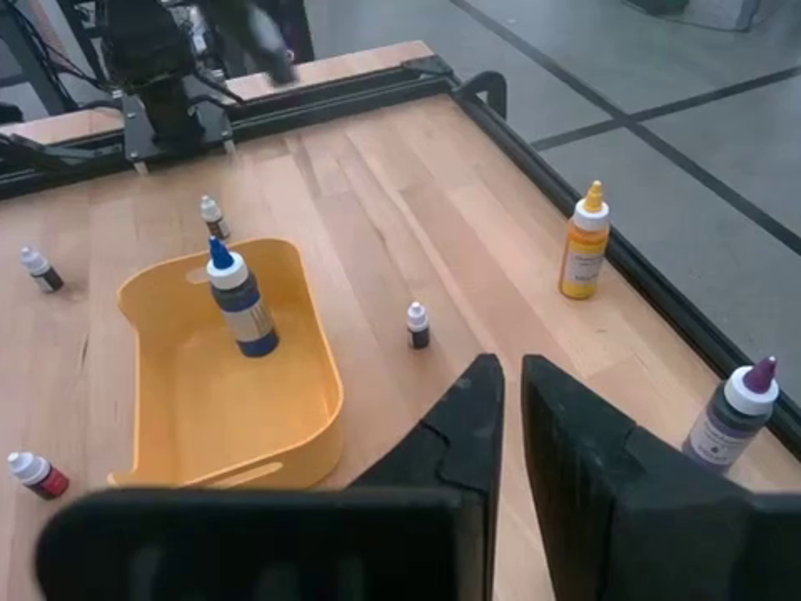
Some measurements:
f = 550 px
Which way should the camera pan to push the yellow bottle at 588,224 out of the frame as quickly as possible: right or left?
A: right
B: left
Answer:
B
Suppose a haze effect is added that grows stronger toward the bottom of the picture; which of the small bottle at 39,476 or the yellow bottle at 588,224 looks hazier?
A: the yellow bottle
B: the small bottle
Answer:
B
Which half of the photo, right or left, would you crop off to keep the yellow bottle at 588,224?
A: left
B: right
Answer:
A
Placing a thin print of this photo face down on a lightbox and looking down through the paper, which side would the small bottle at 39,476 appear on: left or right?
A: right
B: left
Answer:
A
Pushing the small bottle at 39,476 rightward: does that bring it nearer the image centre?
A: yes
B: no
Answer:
A
